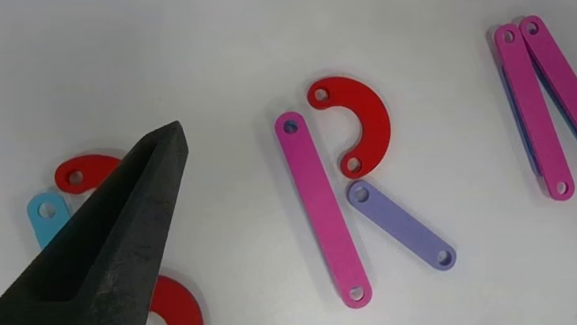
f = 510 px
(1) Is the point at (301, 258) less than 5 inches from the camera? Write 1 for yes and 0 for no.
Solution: 0
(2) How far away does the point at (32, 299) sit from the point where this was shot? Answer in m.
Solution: about 0.082 meters
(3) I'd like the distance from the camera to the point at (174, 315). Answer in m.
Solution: about 0.318 meters
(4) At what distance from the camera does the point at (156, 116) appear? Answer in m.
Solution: about 0.330 meters
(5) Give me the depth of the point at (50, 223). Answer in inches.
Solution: about 12.2 inches
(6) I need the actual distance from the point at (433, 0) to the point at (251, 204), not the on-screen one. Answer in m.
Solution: about 0.189 meters
